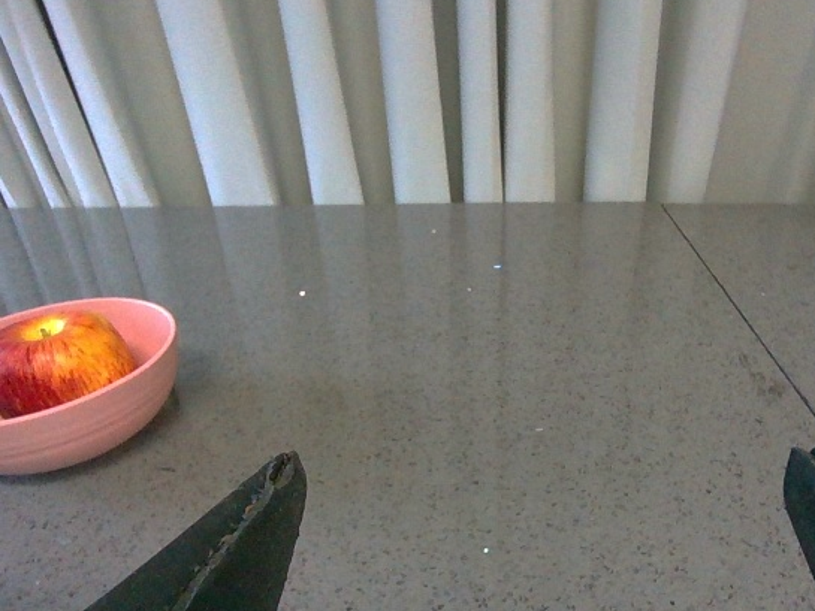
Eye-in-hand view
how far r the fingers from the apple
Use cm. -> 32.4 cm.
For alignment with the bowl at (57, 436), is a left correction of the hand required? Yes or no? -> Yes.
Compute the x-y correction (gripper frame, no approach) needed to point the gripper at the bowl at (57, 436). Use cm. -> Left by 21.8 cm and down by 12.3 cm.
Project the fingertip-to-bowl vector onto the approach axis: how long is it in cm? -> 15.1 cm.
